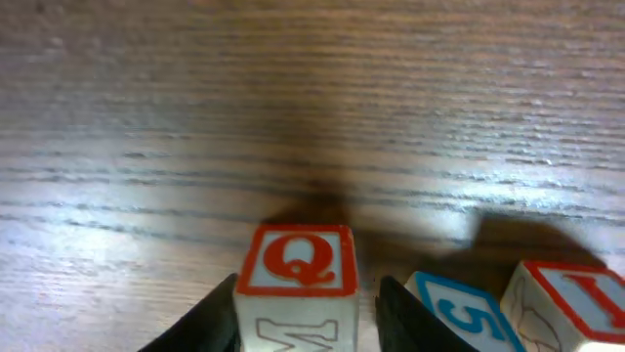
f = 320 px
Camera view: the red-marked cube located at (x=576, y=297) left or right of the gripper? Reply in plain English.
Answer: Looks like right.
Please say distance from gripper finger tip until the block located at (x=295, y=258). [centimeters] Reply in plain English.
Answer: Looks like 2cm.
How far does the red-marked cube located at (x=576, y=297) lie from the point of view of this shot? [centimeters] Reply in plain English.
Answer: Approximately 9cm.
